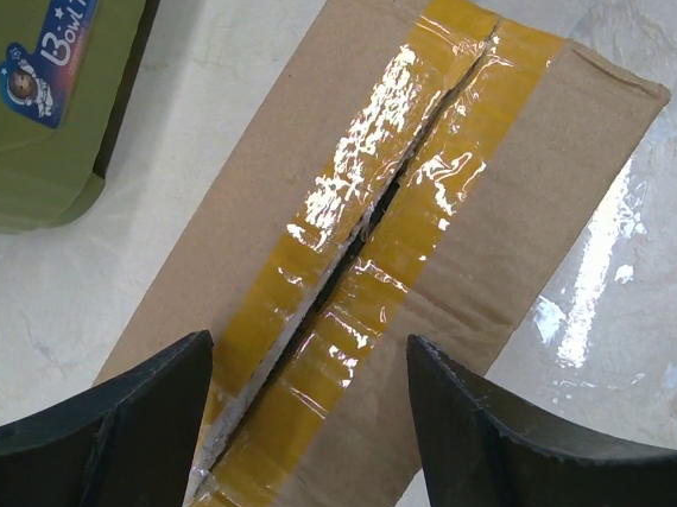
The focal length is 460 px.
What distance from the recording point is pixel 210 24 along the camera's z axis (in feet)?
1.09

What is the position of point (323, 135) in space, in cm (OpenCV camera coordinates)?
(-0.5, -3.8, 15.3)

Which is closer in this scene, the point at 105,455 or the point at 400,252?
the point at 105,455

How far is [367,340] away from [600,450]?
0.293 feet

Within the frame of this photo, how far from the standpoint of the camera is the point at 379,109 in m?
0.15

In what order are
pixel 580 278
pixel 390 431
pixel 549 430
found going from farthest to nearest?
pixel 580 278 > pixel 390 431 > pixel 549 430

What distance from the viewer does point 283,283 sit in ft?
0.49

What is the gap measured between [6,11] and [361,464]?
263mm

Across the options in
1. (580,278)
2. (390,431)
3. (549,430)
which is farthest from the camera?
(580,278)

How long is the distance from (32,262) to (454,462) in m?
0.36

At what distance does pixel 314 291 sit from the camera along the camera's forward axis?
0.487ft

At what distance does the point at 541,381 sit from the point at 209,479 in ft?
0.63

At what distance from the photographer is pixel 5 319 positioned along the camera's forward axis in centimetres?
34.4

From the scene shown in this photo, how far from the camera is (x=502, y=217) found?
0.469 ft

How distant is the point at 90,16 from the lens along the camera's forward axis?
273 millimetres

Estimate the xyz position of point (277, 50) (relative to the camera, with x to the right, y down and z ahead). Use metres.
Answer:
(-0.042, -0.138, 0.318)

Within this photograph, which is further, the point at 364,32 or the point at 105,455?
the point at 364,32

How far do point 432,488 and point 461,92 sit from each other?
0.377 feet

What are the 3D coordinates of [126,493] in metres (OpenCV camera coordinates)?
(-0.040, 0.045, 0.084)

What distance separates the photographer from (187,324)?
0.15 meters

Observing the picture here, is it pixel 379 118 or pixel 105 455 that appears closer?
pixel 105 455

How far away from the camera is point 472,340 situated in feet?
0.47

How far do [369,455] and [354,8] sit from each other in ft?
0.48
